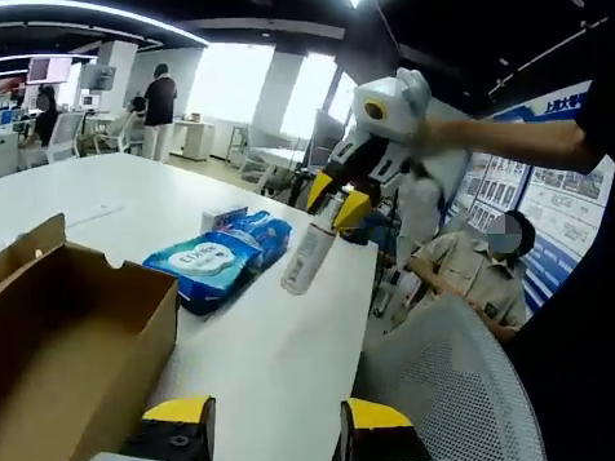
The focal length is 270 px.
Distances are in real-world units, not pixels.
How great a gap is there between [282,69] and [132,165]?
4.039 m

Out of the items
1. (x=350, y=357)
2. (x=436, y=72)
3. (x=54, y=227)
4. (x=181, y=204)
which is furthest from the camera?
(x=436, y=72)

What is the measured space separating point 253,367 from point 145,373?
128 mm

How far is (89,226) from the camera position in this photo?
40.7 centimetres

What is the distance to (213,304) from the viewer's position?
333 mm

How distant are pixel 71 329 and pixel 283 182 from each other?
241.4 cm

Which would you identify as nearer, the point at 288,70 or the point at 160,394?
the point at 160,394

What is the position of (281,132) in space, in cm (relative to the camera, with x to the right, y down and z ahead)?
(-40.8, -166.5, 437.4)

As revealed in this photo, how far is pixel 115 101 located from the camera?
3.748 metres

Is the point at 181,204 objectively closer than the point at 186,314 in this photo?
No

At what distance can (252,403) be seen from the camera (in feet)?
0.742

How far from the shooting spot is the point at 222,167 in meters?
4.252

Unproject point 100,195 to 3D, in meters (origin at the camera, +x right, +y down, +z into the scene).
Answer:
(-0.514, -0.112, 0.540)

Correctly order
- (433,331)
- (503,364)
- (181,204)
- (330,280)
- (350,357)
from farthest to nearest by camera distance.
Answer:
1. (181,204)
2. (330,280)
3. (350,357)
4. (433,331)
5. (503,364)

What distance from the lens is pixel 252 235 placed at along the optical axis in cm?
47.3

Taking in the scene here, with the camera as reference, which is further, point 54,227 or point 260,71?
point 260,71

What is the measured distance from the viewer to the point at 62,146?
1.661 m

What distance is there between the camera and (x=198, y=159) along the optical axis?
4221mm

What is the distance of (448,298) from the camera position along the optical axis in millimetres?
313

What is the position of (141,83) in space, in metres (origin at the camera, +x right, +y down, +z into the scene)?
(-3.069, -3.065, 4.047)

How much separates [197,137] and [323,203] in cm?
445.7

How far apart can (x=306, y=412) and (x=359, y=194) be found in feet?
0.768

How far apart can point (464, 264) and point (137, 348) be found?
3.868 feet
